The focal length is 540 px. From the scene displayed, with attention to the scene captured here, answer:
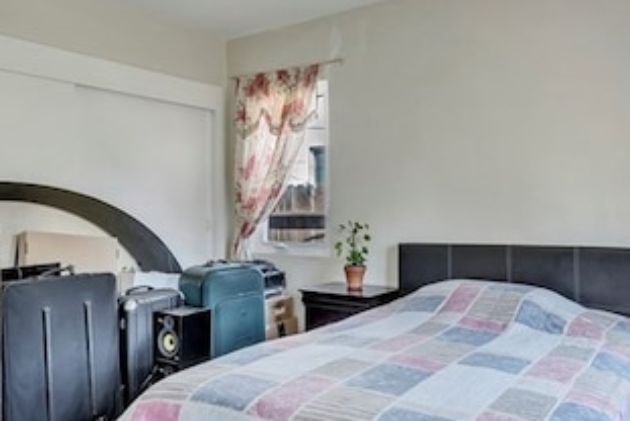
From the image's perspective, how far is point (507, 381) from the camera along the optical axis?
1.78m

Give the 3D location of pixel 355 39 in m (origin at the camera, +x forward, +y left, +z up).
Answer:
(3.99, -0.32, 1.25)

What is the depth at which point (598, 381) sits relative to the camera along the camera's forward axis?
179 centimetres

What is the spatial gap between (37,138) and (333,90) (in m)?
2.00

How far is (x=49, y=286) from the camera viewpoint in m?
3.00

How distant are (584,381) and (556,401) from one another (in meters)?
0.28

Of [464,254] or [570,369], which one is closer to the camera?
[570,369]

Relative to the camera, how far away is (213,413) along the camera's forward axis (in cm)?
169

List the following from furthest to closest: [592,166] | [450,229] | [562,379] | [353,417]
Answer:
[450,229]
[592,166]
[562,379]
[353,417]

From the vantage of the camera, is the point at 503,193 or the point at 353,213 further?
the point at 353,213

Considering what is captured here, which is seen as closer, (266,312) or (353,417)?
(353,417)

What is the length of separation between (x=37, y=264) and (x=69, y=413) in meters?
0.91

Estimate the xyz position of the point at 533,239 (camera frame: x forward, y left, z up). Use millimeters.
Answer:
(3182, -1336, -179)

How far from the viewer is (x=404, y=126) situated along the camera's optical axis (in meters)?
3.75

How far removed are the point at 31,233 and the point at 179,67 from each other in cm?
171

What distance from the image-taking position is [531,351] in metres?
2.15

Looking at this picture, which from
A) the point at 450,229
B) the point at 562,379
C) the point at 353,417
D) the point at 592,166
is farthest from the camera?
the point at 450,229

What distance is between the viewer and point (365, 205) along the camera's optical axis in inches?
156

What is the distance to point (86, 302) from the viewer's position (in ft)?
10.3

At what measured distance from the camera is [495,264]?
324 centimetres

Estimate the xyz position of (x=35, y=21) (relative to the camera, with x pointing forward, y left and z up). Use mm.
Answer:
(3562, 1713, 1174)

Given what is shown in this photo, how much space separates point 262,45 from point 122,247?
1.94m

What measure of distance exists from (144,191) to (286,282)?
1288 mm
